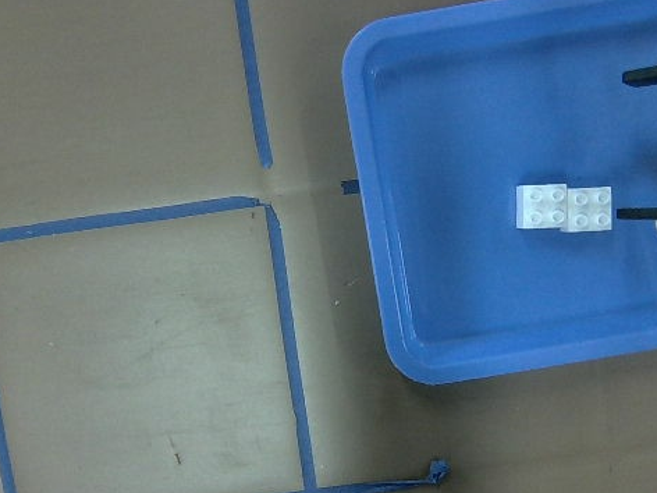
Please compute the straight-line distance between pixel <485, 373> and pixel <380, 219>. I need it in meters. ~0.139 meters
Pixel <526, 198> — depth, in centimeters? ~47.8 centimeters
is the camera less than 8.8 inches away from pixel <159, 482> no
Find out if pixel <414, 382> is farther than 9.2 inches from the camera yes
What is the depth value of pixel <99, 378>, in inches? ~20.0 inches
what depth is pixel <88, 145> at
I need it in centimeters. ~49.8 centimeters
